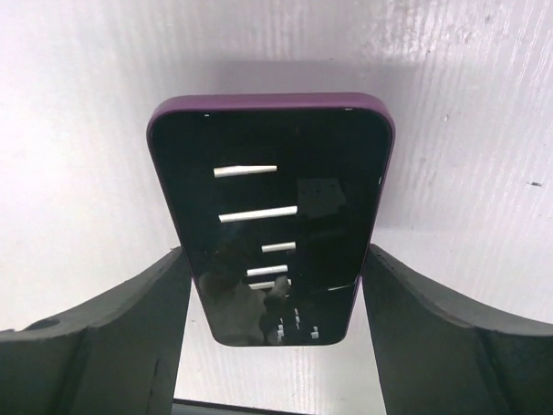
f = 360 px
- Find the phone and give the pixel.
- [272, 220]
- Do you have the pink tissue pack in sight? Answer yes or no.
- no
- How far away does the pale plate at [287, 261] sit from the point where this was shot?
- no pale plate visible
- The spot at [116, 395] nearer to the lens than the spot at [531, 25]? Answer yes or no.
- yes
- Now find how far the spot at [34, 264] is from the spot at [456, 308].
- 223 mm
